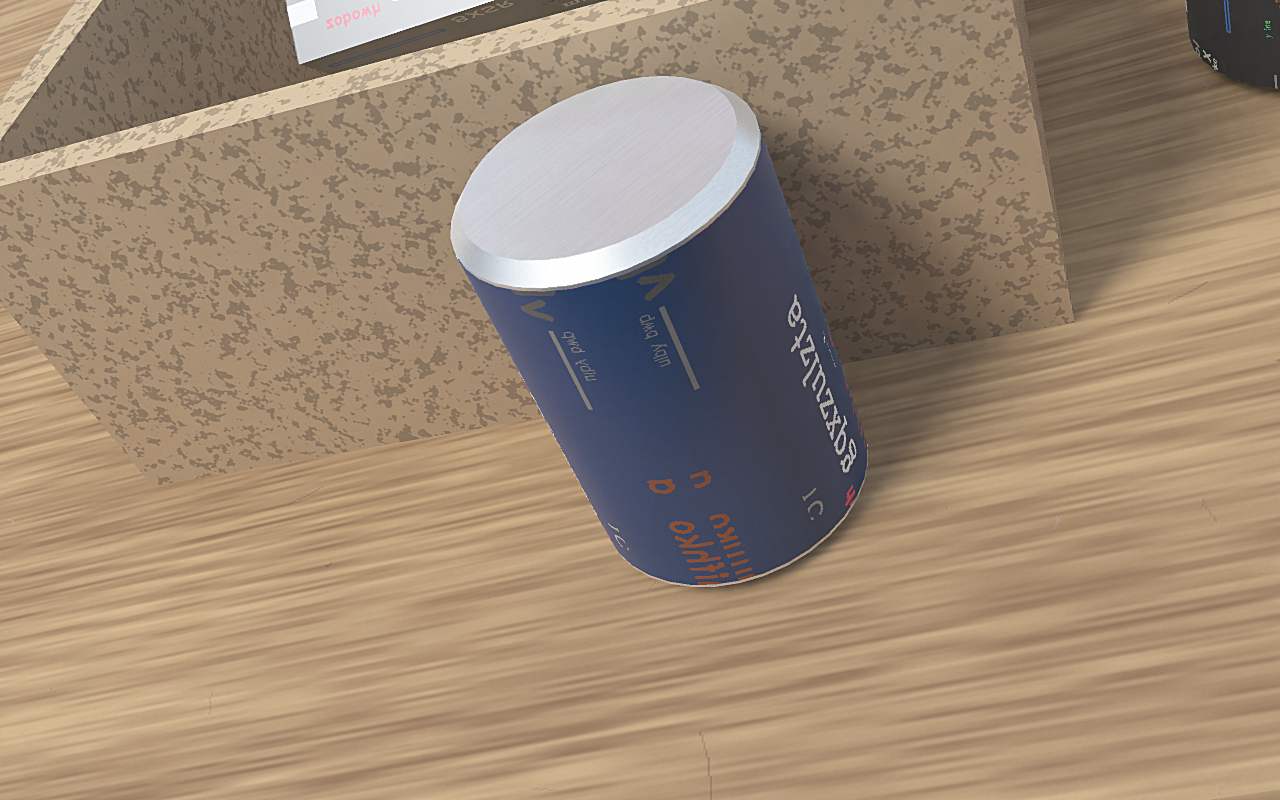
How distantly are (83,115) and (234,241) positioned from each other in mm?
98

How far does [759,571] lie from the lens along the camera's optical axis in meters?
0.36

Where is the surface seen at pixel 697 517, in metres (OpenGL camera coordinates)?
(0.014, -0.028, -0.350)

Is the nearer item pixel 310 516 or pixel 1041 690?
pixel 1041 690

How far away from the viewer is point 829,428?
0.35 metres

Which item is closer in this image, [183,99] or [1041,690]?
[1041,690]

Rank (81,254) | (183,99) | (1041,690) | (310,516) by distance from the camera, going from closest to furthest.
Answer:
(1041,690)
(81,254)
(310,516)
(183,99)

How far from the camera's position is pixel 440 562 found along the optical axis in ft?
1.36

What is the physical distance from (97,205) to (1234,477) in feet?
1.00

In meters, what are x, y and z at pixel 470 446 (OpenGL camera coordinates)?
(-0.052, -0.014, -0.447)

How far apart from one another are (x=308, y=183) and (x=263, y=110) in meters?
0.02

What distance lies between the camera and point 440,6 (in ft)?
1.44

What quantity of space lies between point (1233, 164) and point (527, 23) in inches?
8.21

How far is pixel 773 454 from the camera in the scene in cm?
34.3

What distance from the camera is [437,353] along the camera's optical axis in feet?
1.41

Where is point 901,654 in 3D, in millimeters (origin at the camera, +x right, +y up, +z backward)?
(61, -59, -339)

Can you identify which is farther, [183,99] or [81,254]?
[183,99]

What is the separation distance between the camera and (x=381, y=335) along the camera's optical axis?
0.43 m

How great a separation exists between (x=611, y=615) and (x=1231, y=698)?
5.92 inches

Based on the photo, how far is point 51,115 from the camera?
0.45m

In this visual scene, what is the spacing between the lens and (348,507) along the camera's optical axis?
446mm

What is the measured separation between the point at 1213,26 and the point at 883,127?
0.14 metres

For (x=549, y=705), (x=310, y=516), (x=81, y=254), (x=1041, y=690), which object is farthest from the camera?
(x=310, y=516)
